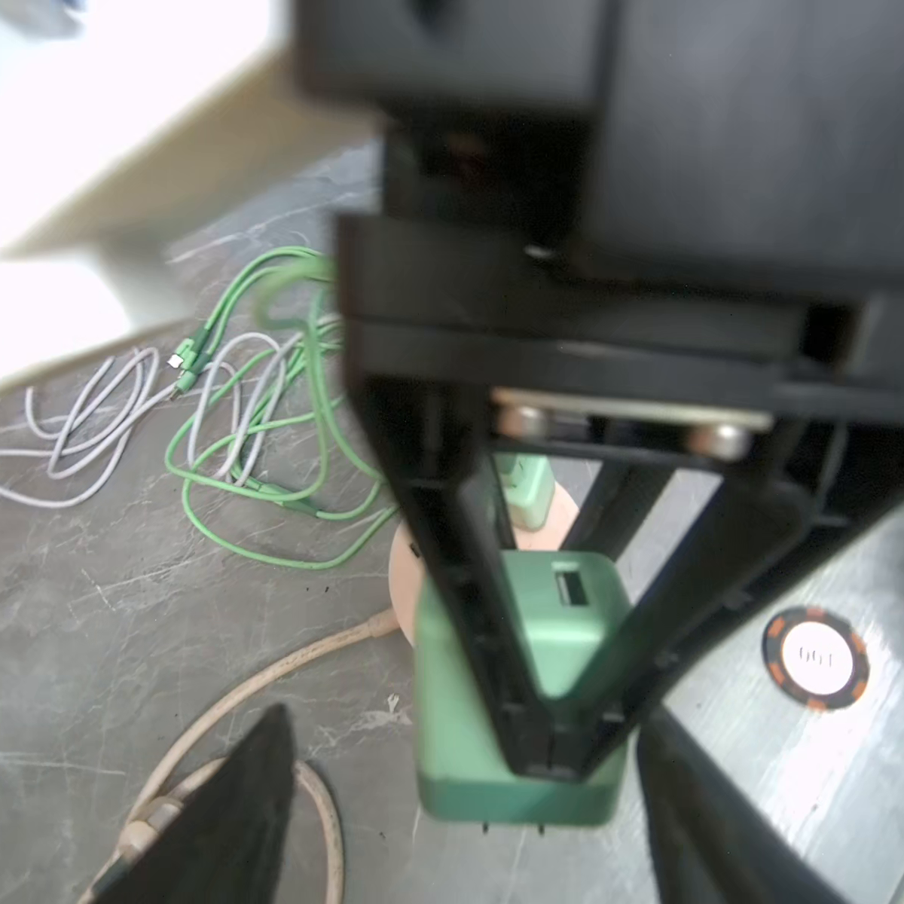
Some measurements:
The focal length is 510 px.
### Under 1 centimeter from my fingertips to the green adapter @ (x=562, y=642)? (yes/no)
No

